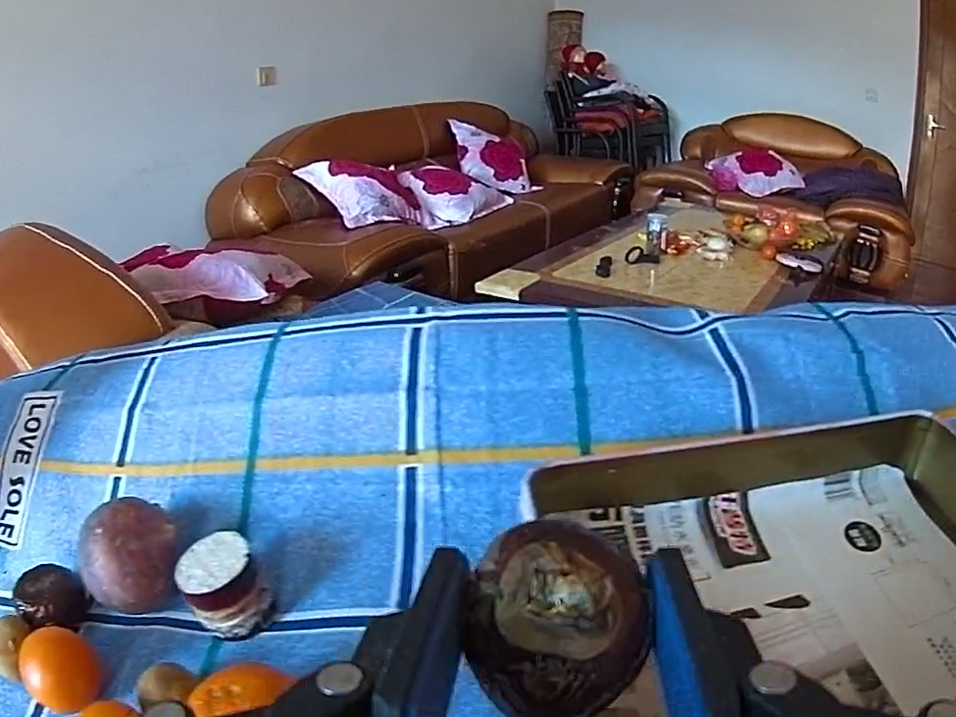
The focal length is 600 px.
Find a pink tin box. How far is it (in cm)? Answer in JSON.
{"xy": [953, 492], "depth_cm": 24.1}
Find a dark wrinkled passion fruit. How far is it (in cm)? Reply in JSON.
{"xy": [562, 622], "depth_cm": 10.1}
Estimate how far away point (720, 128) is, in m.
3.39
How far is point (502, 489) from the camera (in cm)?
26.2
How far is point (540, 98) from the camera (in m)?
3.87
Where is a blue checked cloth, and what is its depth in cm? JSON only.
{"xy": [477, 382], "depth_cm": 28.3}
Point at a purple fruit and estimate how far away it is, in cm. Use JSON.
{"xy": [128, 553], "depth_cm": 18.8}
